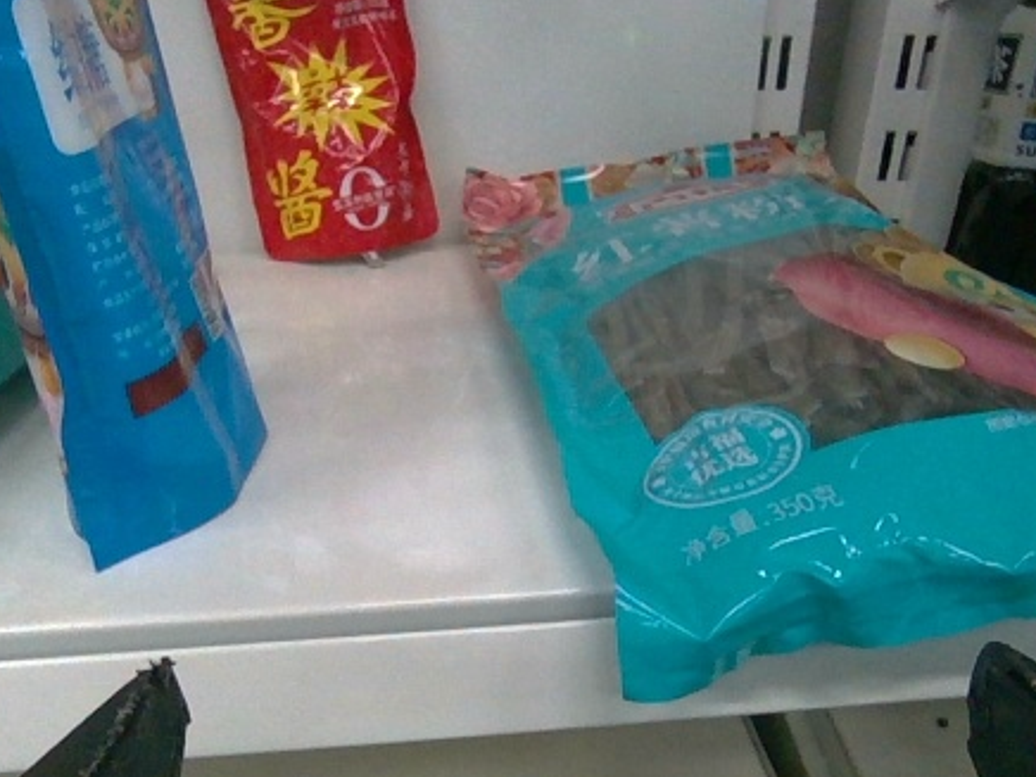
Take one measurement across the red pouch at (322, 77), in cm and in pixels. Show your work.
Actual span ~ 9.4 cm
Endpoints: (233, 100), (415, 55)
Span in pixels = sqrt((415 - 233)**2 + (100 - 55)**2) = 187 px
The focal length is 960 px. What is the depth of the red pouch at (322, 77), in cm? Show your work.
Depth = focal length * actual span / span in pixels = 960 * 9.4 / 187 = 48.3 cm
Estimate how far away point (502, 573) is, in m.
0.254
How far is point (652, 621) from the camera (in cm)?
21.1
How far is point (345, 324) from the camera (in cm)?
42.4
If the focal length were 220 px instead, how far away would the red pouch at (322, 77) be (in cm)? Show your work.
Depth = focal length * actual span / span in pixels = 220 * 9.4 / 187 = 11.1 cm
